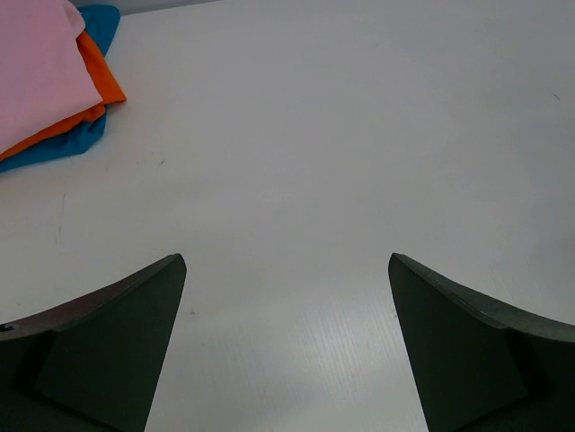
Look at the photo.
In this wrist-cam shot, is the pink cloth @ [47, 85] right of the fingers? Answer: No.
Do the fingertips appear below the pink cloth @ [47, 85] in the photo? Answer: Yes.
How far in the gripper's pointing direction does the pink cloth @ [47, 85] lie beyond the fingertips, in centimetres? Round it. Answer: 26 cm.
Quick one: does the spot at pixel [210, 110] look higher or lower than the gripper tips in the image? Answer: Higher.
